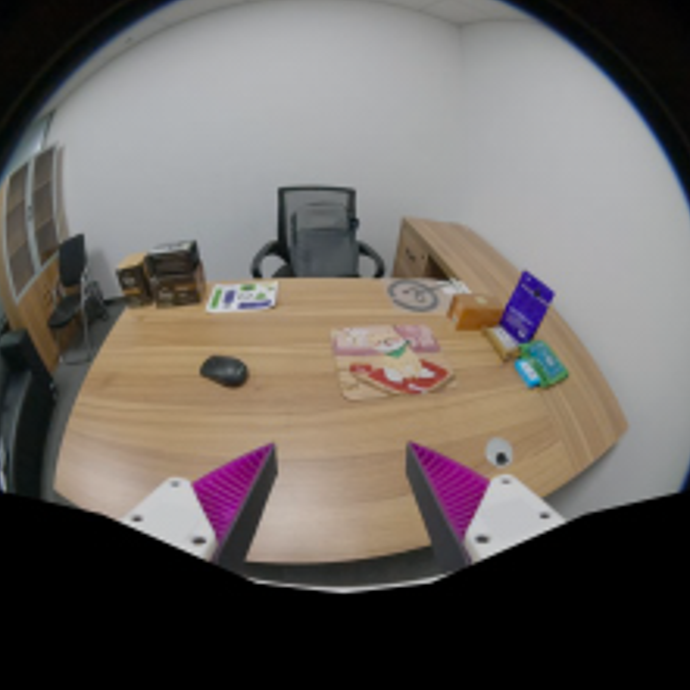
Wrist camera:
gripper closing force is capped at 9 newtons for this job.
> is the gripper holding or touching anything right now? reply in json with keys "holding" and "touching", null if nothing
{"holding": null, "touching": null}
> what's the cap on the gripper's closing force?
the closing force is capped at 9 newtons.
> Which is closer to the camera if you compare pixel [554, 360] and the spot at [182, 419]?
the spot at [182, 419]
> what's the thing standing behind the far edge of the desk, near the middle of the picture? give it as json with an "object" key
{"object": "office chair"}
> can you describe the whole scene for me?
it's an office with plain white walls and a big wooden desk, seen through a fisheye lens with two gripper fingers at the bottom. the desk has a computer mouse, a colorful illustrated mat, some dark boxes on the left and a few small packages on the right. there's a mesh chair behind the desk and a cabinet with another chair off to the left.
